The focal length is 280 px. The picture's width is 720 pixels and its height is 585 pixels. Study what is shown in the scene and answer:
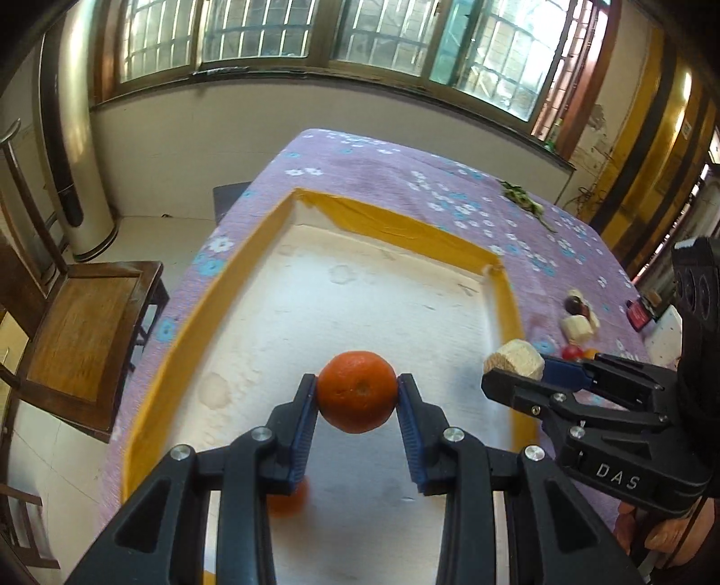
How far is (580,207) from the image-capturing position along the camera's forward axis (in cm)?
112.2

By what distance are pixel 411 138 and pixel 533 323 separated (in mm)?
1112

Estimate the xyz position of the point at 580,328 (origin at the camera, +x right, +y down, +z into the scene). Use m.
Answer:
(0.262, 0.021, 0.243)

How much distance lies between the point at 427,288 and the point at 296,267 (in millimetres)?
126

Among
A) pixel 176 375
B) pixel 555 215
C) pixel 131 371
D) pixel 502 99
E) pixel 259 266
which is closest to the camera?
pixel 176 375

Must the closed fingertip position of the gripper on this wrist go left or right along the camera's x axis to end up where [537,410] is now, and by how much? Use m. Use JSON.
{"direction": "right", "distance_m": 0.087}

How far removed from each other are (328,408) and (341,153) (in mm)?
462

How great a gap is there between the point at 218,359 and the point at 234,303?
4.6 centimetres

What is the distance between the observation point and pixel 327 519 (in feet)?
0.409

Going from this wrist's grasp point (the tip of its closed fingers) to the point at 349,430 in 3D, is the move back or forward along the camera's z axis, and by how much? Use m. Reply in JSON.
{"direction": "back", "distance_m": 0.020}

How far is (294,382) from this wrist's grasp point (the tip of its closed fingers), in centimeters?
6.1

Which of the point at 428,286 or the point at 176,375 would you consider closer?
the point at 176,375

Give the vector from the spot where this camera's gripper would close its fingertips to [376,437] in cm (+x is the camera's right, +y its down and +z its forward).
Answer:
(1.4, 4.7, 3.4)

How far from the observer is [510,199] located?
0.510 m

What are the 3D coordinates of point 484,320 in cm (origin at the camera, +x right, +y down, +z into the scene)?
(12.9, 1.1, 25.6)

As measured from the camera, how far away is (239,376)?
0.548ft

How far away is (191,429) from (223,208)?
2.511ft

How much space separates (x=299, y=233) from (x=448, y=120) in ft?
3.722

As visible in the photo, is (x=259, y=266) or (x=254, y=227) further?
(x=254, y=227)

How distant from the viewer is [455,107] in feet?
3.016

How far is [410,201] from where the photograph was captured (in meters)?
0.370

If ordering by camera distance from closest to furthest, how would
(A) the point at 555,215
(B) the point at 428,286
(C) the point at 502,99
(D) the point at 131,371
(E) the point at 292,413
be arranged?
(E) the point at 292,413 → (B) the point at 428,286 → (D) the point at 131,371 → (A) the point at 555,215 → (C) the point at 502,99

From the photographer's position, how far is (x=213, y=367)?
6.48 inches

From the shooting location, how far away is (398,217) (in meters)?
0.262

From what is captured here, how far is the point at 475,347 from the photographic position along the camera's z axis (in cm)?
23.1

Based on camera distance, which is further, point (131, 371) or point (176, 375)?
point (131, 371)

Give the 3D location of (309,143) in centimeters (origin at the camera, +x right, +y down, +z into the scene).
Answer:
(-8.8, -31.8, 45.7)
